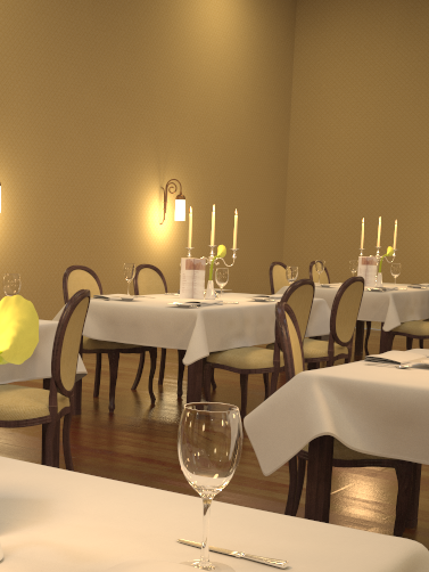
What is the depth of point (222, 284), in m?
6.47
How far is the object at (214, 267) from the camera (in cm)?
686.3
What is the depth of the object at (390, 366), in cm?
361.6
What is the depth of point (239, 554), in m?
1.45
